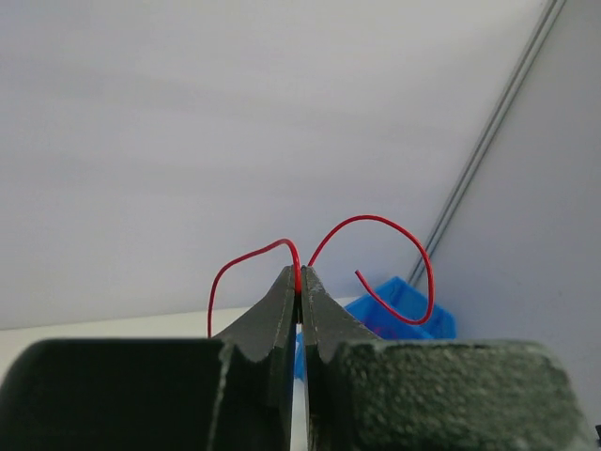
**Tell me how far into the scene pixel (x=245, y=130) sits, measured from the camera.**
72.5 cm.

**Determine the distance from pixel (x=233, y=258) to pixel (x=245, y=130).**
The distance is about 32.4 cm.

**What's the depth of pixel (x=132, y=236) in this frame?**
The camera is 76.1 cm from pixel (x=132, y=236).

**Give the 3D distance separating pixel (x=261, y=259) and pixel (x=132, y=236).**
~31.0 cm

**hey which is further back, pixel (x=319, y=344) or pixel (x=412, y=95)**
The more distant is pixel (x=412, y=95).

